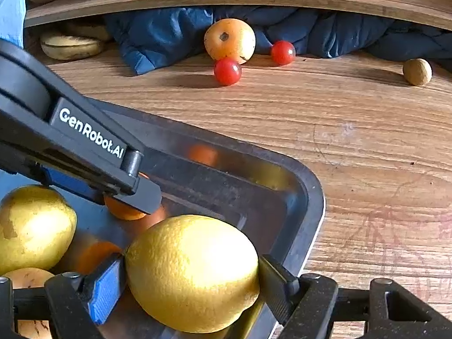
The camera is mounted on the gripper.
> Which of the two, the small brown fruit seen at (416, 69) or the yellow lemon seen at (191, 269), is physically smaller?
small brown fruit
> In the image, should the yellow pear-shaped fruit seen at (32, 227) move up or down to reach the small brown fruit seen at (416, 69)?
up
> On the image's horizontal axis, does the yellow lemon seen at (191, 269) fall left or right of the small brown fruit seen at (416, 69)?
left
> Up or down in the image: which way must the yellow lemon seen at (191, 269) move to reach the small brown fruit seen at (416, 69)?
up
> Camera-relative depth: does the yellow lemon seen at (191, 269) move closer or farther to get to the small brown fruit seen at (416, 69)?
farther
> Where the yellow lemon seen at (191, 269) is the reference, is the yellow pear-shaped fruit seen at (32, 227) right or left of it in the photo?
left
